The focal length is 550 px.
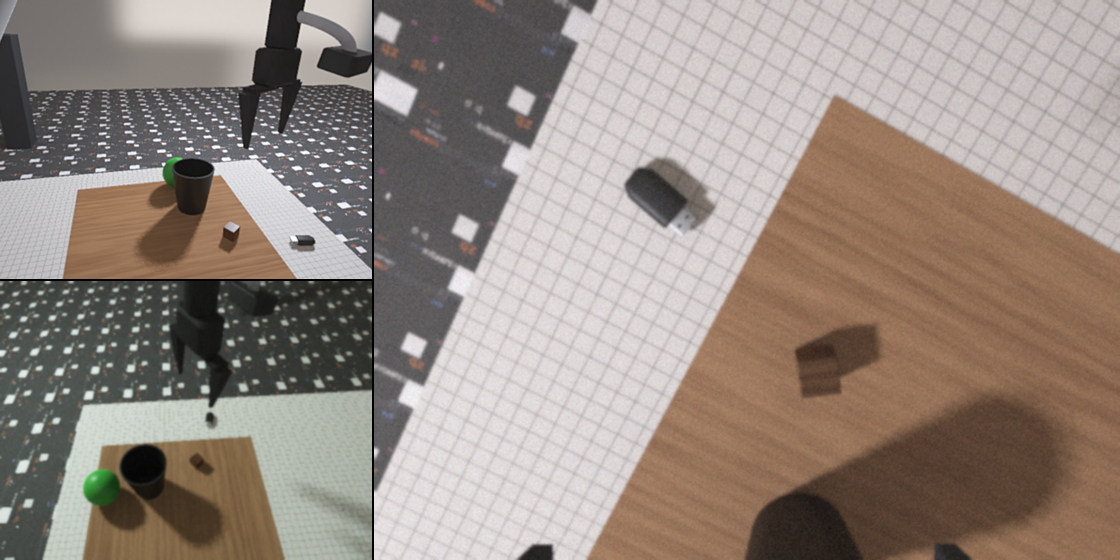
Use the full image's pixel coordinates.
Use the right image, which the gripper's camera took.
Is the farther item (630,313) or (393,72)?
(393,72)

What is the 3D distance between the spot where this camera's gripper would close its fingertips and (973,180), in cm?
23.1

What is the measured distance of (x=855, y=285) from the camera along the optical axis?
0.30m

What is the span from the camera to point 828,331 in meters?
0.31

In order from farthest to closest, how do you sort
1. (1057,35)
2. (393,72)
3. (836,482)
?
1. (393,72)
2. (836,482)
3. (1057,35)

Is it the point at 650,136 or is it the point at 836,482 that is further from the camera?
the point at 836,482

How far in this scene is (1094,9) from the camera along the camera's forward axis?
0.28 meters

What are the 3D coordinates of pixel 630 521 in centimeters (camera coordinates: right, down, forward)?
(-7.0, 14.4, 33.2)

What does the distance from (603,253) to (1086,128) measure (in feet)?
0.86

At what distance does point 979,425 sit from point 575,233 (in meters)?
0.25

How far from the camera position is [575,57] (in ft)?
0.93

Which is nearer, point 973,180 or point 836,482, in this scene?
point 973,180

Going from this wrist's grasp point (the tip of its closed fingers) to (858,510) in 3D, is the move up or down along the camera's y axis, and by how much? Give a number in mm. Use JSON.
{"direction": "down", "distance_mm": 70}

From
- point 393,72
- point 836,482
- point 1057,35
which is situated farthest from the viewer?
point 393,72

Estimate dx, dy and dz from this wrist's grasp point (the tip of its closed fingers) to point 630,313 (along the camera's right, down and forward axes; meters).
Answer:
(-0.065, -0.046, 0.176)

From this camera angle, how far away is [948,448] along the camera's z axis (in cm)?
32.0

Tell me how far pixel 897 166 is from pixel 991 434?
0.533 feet

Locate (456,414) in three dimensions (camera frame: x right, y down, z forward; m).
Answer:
(-0.168, 0.078, 0.321)

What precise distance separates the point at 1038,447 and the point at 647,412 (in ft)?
0.74

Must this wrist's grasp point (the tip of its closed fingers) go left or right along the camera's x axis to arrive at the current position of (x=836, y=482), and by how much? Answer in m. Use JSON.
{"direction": "right", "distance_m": 0.053}

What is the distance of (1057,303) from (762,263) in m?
0.16

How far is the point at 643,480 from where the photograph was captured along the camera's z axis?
32.6cm

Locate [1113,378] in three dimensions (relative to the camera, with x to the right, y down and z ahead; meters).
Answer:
(0.205, 0.055, 0.310)

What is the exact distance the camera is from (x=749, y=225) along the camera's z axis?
0.978 ft

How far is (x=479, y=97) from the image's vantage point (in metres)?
1.00

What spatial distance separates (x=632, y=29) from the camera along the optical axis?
281 millimetres

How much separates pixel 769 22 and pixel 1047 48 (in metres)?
0.14
